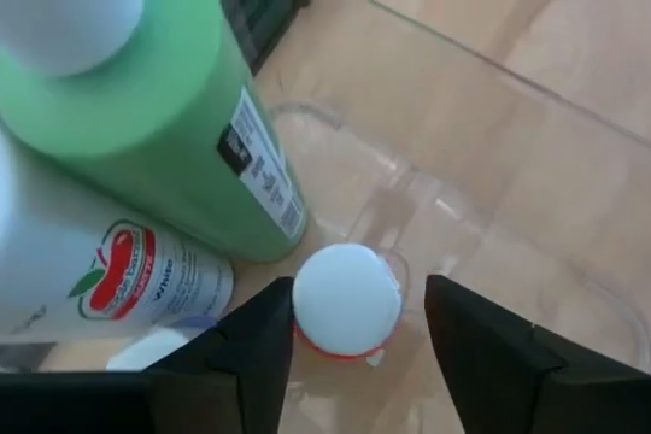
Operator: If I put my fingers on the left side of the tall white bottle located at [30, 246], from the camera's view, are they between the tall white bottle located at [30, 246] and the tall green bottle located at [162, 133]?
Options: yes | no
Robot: no
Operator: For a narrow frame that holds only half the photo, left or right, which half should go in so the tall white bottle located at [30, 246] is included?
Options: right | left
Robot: left
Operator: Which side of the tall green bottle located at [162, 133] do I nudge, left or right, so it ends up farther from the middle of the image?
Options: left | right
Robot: right
